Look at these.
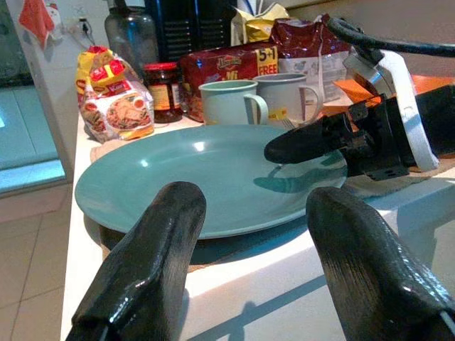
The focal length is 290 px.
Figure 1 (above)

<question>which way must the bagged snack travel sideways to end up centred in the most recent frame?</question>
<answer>right</answer>
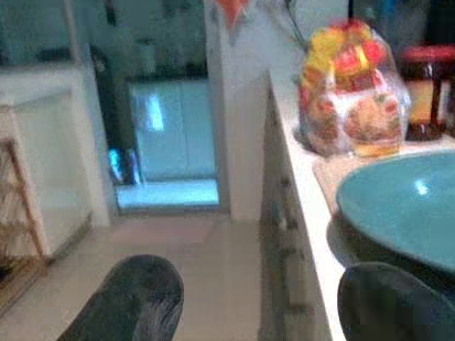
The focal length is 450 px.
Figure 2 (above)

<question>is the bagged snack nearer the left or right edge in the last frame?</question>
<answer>right</answer>
